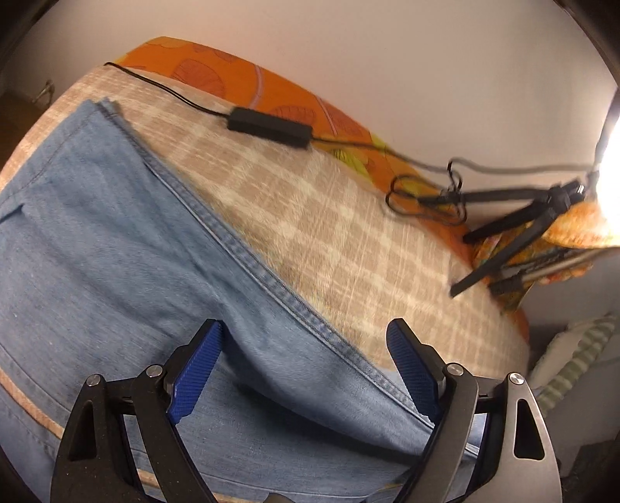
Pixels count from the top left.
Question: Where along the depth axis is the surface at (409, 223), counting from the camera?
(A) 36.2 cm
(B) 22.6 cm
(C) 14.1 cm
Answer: B

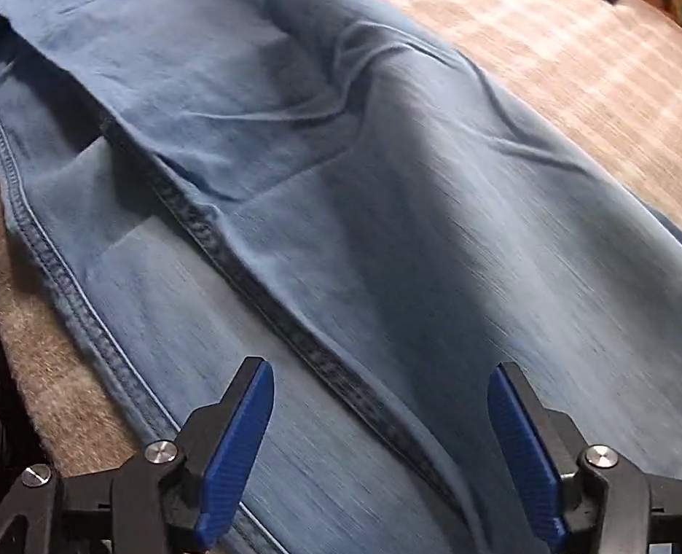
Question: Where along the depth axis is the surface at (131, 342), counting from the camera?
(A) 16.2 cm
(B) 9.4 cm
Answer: A

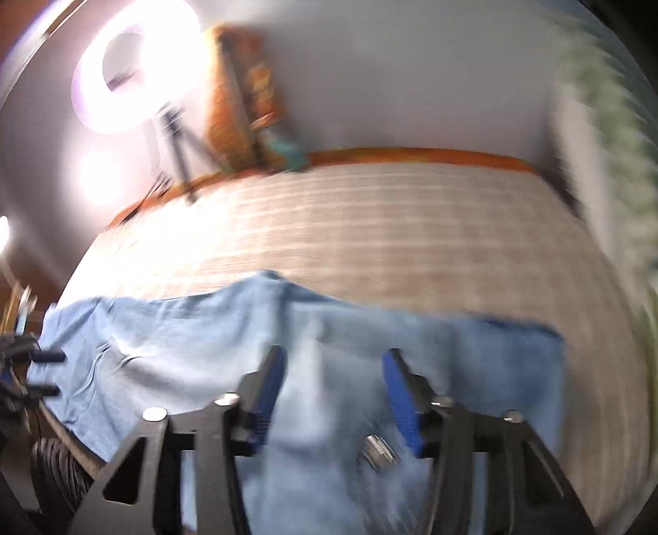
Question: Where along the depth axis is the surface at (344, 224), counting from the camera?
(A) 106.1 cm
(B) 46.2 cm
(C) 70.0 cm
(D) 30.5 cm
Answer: D

